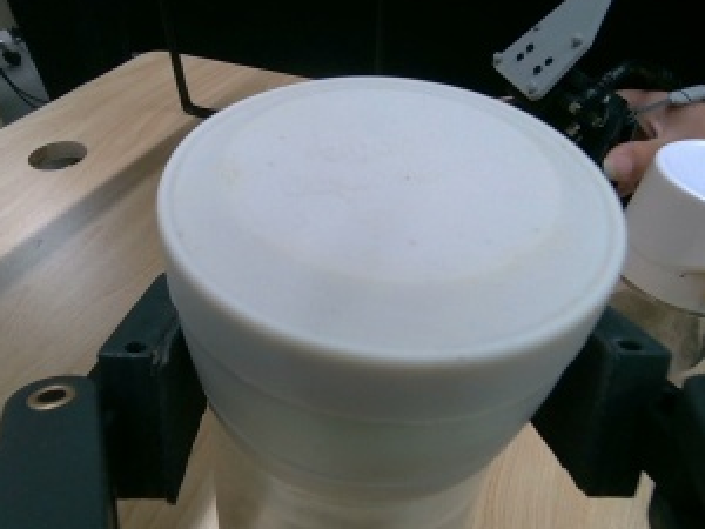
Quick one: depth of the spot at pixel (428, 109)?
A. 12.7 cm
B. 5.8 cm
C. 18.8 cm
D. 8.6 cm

D

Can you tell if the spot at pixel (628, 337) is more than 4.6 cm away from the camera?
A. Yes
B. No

A

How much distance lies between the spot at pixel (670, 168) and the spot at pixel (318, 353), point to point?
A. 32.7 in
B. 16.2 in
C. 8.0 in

C

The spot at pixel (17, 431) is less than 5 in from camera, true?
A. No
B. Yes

B

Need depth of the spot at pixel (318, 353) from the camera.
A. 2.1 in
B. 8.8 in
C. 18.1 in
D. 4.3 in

A

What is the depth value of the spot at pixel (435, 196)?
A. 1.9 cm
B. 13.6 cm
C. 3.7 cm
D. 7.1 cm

D

